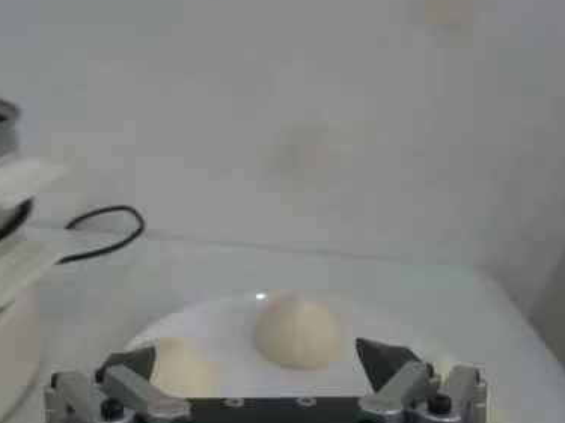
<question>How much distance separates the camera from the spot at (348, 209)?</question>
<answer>26.4 inches.</answer>
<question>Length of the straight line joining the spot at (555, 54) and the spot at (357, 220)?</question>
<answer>11.8 inches.</answer>
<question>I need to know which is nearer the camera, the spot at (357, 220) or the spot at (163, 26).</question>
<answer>The spot at (163, 26).</answer>
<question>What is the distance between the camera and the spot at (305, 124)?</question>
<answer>24.9 inches.</answer>
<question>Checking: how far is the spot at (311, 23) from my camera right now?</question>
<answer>23.4 inches.</answer>
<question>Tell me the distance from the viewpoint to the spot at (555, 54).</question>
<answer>24.5 inches.</answer>
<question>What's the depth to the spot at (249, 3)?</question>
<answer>23.0 inches.</answer>
